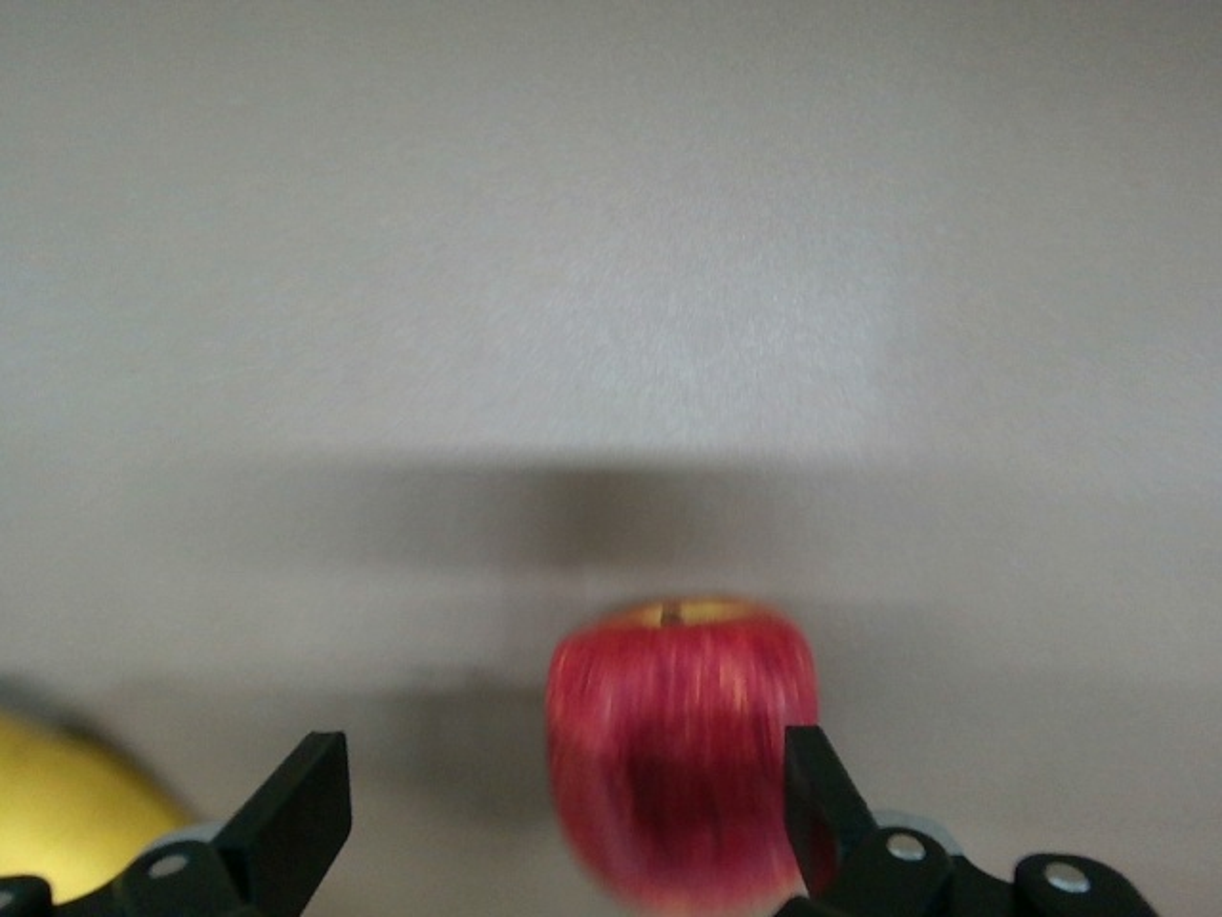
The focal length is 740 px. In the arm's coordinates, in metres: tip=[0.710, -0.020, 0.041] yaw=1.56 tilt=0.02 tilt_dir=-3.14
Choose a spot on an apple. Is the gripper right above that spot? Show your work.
Apple: at (682, 746)
Spot straight below the gripper: (570, 746)
Gap right in the image ≈ 0.024 m
Gap up in the image ≈ 0.003 m
Image right, in the arm's axes = (cos(yaw), sin(yaw)) = (cos(1.56), sin(1.56)) = (0.011, 1.000)
Image up, in the arm's axes = (-sin(yaw), cos(yaw)) = (-1.000, 0.011)
Move = gap right × image right + gap up × image up = 0.024 × (0.011, 1.000) + 0.003 × (-1.000, 0.011) = (-0.003, 0.024) m
Goal = tip + move = (0.710, -0.020) + (-0.003, 0.024) = (0.707, 0.004) m
Length of the move = √((-0.003)² + 0.024²) = 0.024 m
Lined up (within 0.02 m)? 0.024 ≥ 0.02, so no
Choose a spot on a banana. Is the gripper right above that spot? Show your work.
Banana: at (67, 812)
Spot straight below the gripper: (570, 746)
Gap right in the image ≈ -0.131 m
Gap up in the image ≈ -0.026 m
Image right, in the arm's axes = (cos(yaw), sin(yaw)) = (cos(1.56), sin(1.56)) = (0.011, 1.000)
Image up, in the arm's axes = (-sin(yaw), cos(yaw)) = (-1.000, 0.011)
Move = gap right × image right + gap up × image up = -0.131 × (0.011, 1.000) + (-0.026) × (-1.000, 0.011) = (0.025, -0.131) m
Goal = tip + move = (0.710, -0.020) + (0.025, -0.131) = (0.735, -0.151) m
Length of the move = √(0.025² + (-0.131)²) = 0.133 m
Lined up (within 0.02 m)? 0.133 ≥ 0.02, so no
